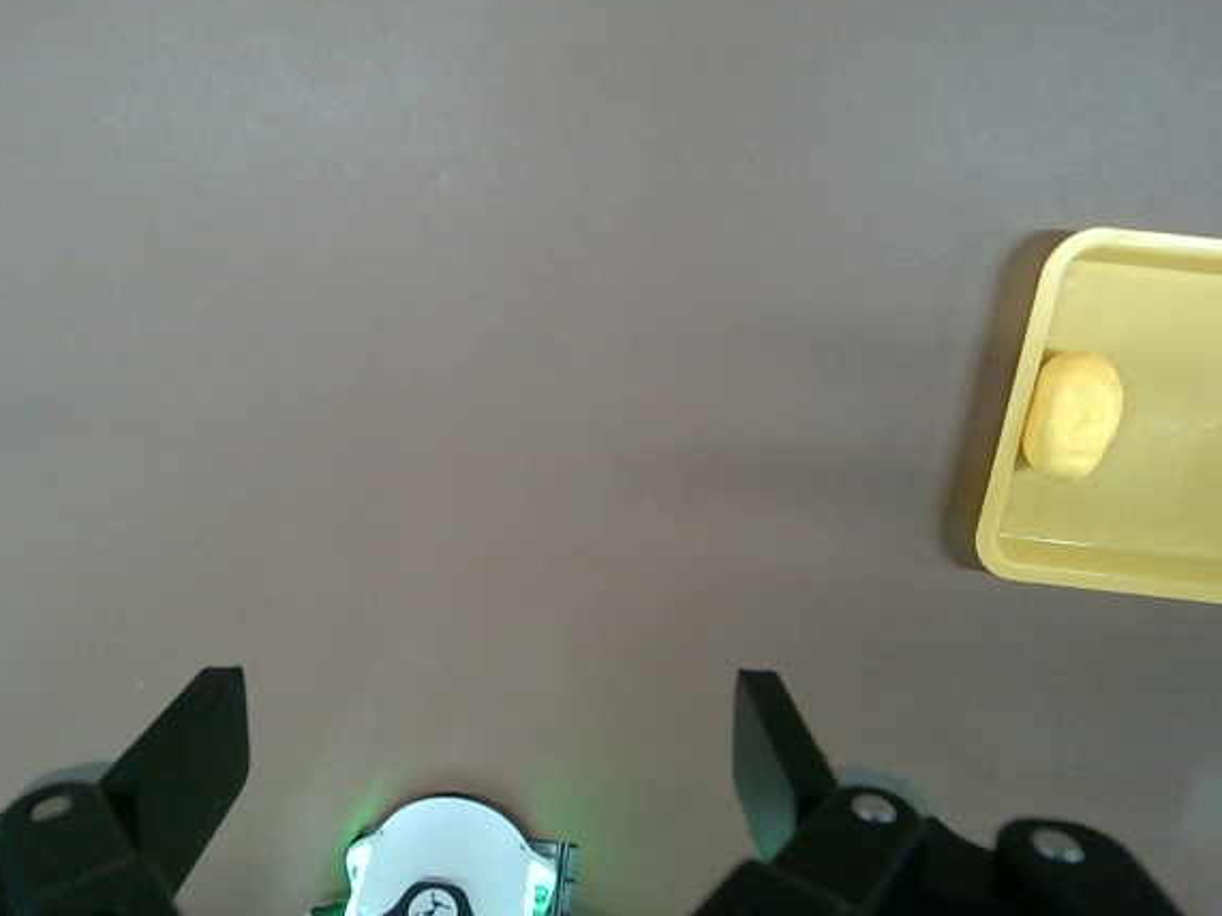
length the potato please
I need it in mm. Leave out the unit.
92
How much distance lies between the tray at x=1107, y=555 and the potato at x=1073, y=418, point to point? I need it in mm. Leave out the unit.
118
What's the z-distance of the tray from the camera? I need it in mm. Leave out the unit.
617
The potato is how far from the camera? I need it in mm. Leave out the unit.
585
